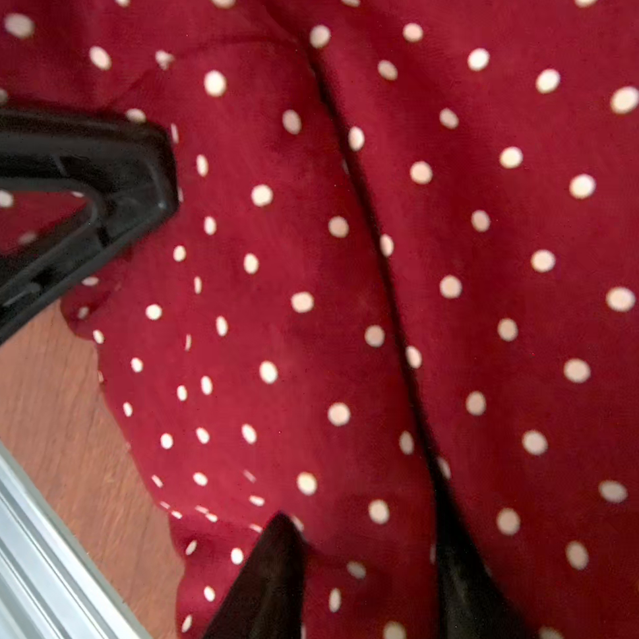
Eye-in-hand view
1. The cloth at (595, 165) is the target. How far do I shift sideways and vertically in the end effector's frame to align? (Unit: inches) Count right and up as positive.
1.4, 2.9
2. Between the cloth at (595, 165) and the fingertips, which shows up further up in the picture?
the cloth at (595, 165)
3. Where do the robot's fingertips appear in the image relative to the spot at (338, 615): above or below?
above
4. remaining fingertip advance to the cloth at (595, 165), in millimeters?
11
